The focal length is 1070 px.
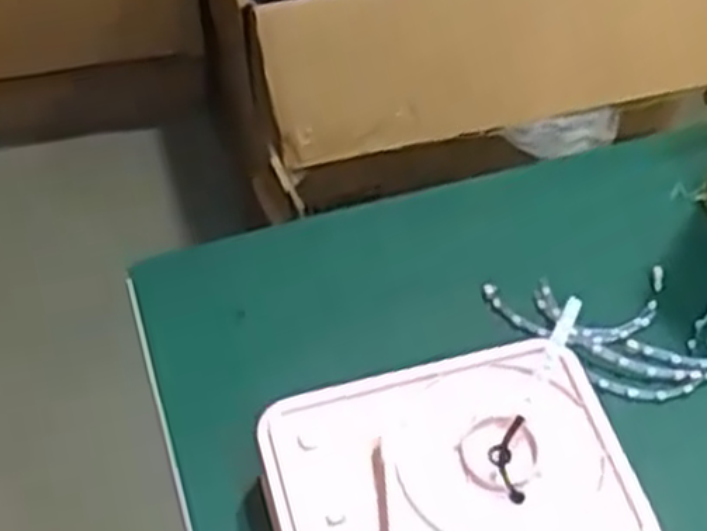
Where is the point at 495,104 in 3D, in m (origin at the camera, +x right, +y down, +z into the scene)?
(0.164, -0.186, 1.226)

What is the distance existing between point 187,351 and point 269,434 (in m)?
0.09

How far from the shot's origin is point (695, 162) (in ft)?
1.71

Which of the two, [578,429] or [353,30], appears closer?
[578,429]

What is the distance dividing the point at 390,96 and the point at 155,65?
1.460 feet

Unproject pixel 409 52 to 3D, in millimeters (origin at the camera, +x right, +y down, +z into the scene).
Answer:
(62, -236, 1179)

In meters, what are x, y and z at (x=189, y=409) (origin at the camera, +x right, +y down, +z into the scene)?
(-0.069, 0.060, 0.452)

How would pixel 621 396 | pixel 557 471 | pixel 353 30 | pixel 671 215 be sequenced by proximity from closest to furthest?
pixel 557 471, pixel 621 396, pixel 671 215, pixel 353 30

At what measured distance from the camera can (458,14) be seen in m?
1.17

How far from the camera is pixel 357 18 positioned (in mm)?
1156

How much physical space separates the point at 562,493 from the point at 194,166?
4.305ft

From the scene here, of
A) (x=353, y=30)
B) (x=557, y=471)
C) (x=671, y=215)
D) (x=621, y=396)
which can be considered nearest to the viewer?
(x=557, y=471)

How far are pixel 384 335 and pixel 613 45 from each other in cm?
86.7

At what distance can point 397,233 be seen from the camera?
1.571ft

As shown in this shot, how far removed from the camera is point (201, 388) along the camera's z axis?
1.500 ft

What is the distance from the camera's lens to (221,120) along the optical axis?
5.148ft

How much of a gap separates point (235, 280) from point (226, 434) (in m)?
0.07

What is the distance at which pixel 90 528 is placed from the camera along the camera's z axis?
4.546ft

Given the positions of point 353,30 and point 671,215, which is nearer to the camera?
point 671,215

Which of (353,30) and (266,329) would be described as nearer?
(266,329)

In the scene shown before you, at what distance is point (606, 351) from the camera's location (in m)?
0.45

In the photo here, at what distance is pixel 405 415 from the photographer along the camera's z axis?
1.283ft

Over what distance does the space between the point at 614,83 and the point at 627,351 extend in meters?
0.88
